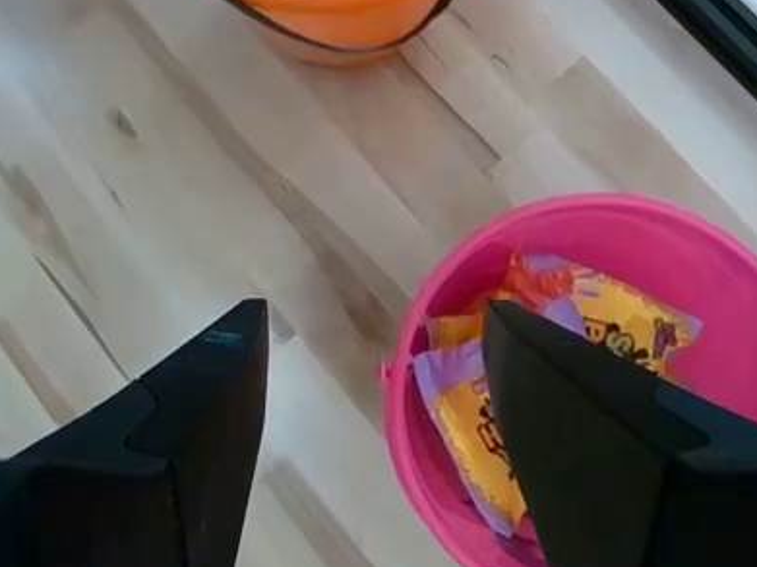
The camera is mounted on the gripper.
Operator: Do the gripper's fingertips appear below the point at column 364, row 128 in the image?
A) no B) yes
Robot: B)
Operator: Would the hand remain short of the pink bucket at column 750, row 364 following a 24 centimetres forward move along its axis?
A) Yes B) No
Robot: B)
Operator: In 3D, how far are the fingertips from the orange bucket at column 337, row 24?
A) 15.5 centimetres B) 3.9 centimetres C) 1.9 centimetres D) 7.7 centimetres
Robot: A)
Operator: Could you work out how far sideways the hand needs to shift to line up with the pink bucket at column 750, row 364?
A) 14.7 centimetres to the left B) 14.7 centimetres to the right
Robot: B)
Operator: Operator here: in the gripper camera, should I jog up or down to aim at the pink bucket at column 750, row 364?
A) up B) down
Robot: B)
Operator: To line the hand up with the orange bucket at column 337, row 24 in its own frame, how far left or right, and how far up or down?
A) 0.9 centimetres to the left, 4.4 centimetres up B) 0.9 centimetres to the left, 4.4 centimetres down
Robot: A)
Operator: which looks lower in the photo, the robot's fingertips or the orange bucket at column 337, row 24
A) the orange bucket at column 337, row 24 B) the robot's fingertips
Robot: B)
